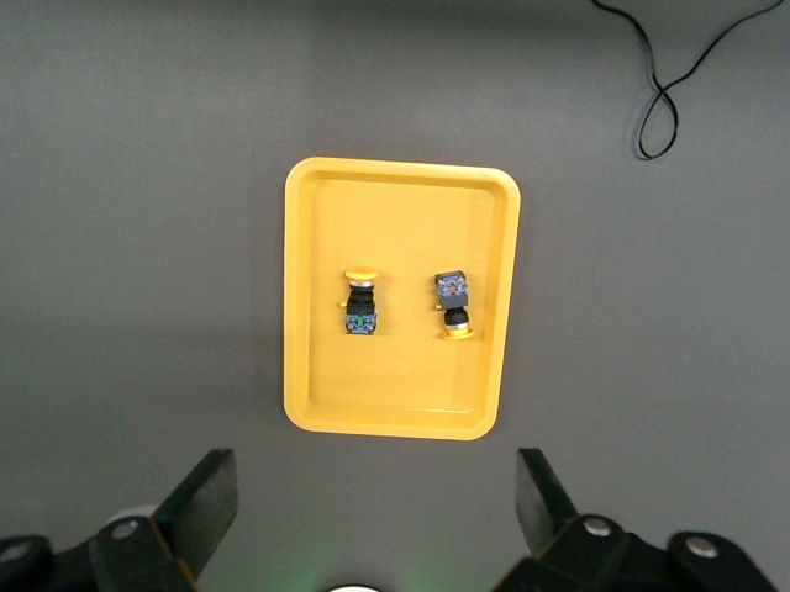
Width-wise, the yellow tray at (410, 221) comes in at 26.5cm.
